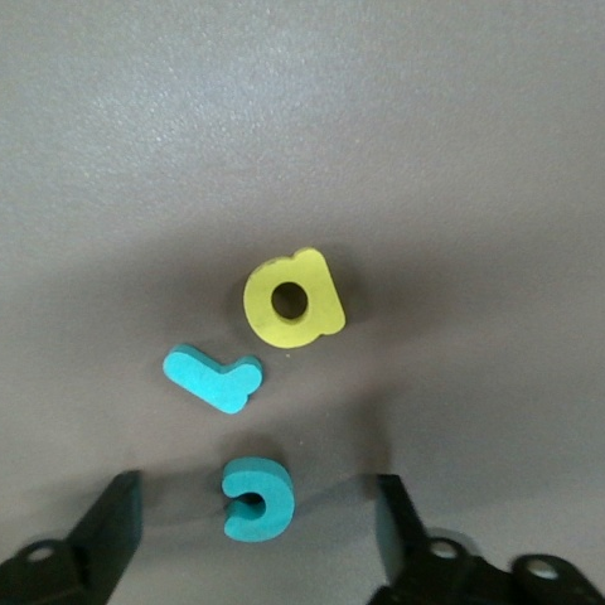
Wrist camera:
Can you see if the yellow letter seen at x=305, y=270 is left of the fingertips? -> No
